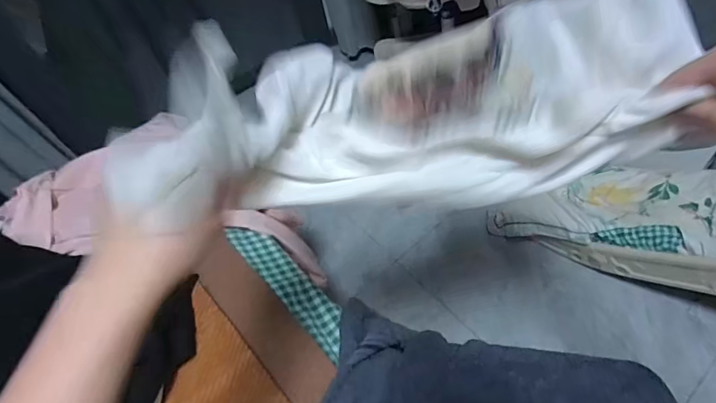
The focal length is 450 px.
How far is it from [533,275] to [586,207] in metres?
0.24

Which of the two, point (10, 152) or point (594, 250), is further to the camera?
point (10, 152)

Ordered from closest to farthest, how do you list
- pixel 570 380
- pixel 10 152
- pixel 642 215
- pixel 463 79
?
pixel 463 79, pixel 570 380, pixel 642 215, pixel 10 152

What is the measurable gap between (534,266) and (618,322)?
10.16 inches

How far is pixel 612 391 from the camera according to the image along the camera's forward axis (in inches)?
23.54

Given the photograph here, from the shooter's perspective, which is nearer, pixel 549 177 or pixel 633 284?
pixel 549 177

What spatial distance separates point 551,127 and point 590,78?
0.06 m

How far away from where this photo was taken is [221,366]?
0.69 metres

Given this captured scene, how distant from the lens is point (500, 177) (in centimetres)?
37.0

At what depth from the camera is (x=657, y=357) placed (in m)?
1.07

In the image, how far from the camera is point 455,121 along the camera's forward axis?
36.8 centimetres

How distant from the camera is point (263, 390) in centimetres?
66.6

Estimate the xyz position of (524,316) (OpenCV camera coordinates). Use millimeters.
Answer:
(455, 311, 1170)

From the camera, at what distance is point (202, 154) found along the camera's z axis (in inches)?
11.57

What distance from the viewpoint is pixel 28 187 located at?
33.47 inches

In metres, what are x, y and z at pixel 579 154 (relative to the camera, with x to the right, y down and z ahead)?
(0.186, -0.040, 0.356)

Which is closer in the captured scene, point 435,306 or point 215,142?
point 215,142

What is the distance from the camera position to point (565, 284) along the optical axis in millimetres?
1225

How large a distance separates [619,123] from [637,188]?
3.316 feet

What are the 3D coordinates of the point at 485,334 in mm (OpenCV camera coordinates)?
(344, 354, 1165)

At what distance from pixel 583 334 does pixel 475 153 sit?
3.196ft

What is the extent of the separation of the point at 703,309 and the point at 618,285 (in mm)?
203

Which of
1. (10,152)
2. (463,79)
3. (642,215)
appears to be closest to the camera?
(463,79)
